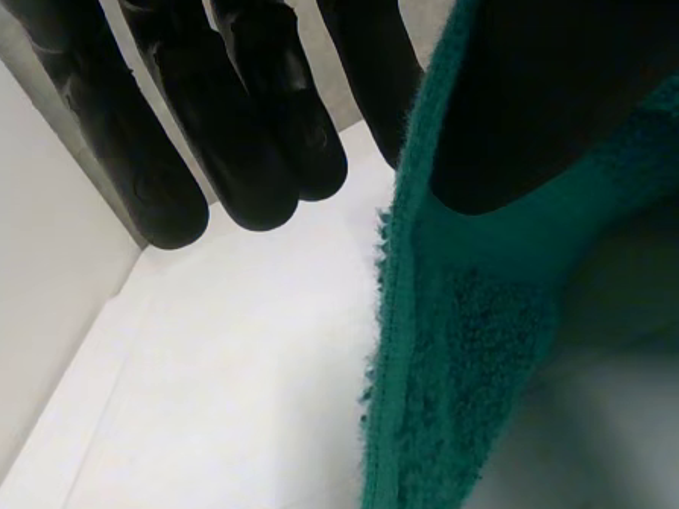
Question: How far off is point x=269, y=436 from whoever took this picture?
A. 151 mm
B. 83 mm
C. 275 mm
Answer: C.

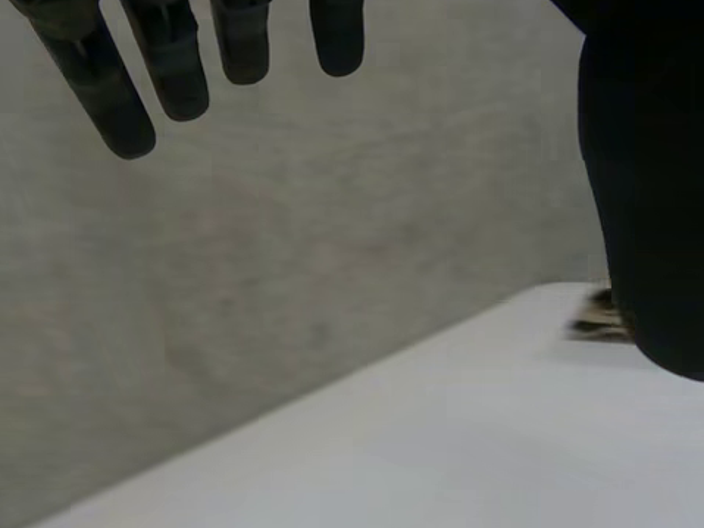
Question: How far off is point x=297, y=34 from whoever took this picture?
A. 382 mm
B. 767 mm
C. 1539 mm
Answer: B.

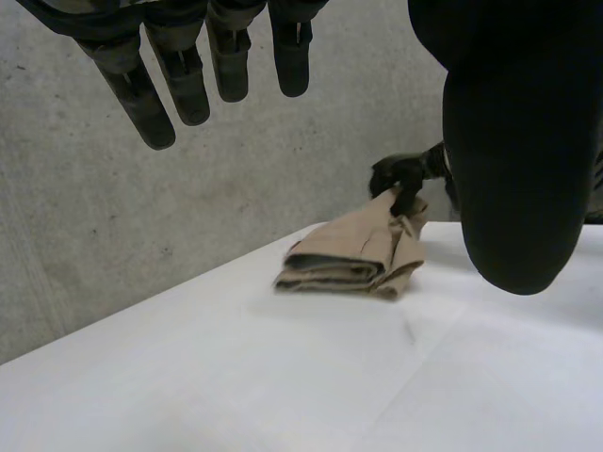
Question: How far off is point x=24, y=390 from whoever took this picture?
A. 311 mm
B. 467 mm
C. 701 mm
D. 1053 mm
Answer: B.

